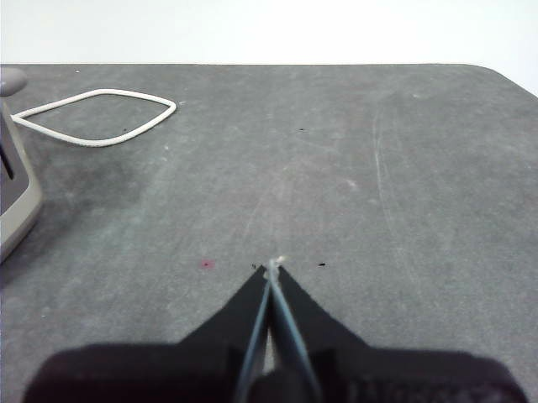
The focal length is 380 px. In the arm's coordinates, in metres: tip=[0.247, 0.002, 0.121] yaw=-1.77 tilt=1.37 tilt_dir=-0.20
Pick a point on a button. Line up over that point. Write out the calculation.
Button: at (10, 81)
Spot straight below the gripper: below the picture
Error right in the picture ~ -0.164 m
Error up in the picture ~ 0.137 m
Picture right, in the arm's axes = (cos(yaw), sin(yaw)) = (cos(-1.77), sin(-1.77)) = (-0.198, -0.980)
Picture up, in the arm's axes = (-sin(yaw), cos(yaw)) = (0.980, -0.198)
Move = error right * picture right + error up * picture up = -0.164 * (-0.198, -0.980) + 0.137 * (0.980, -0.198) = (0.167, 0.134) m
Target = tip + move = (0.247, 0.002) + (0.167, 0.134) = (0.414, 0.136) m
Length of the move = sqrt(0.167**2 + 0.134**2) = 0.214 m
Lined up before the move (within 0.02 m)? 0.214 >= 0.02, so no
